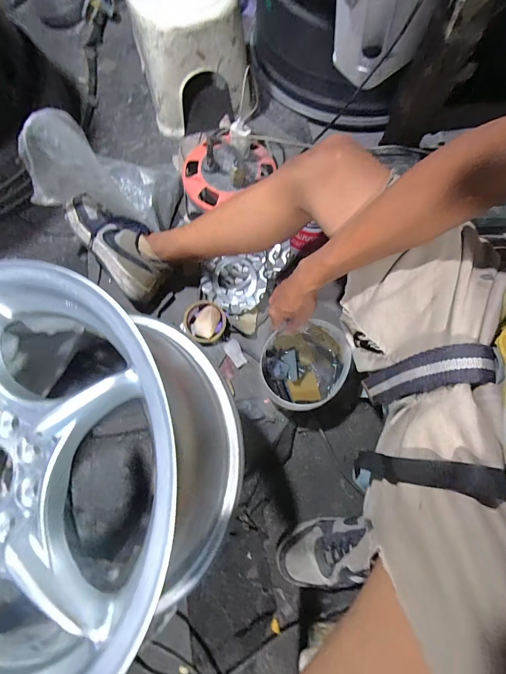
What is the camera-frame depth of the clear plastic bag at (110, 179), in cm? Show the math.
Edge pixels: (18, 150), (182, 187)
Physical size parallel to the image plane ≈ 34.2 cm
Apparent size = sqrt((182 - 18)^2 + (187 - 150)^2) = 168 px
Focal length ≈ 330 px
Distance from the camera = focal length * physical size / apparent size = 330 * 34.2 / 168 = 67.2 cm
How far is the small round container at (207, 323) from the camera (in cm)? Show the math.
Edge pixels: (204, 300), (204, 345)
Physical size parallel to the image plane ≈ 9.4 cm
Apparent size = 345 - 300 = 45 px
Distance from the camera = focal length * physical size / apparent size = 330 * 9.4 / 45 = 68.9 cm
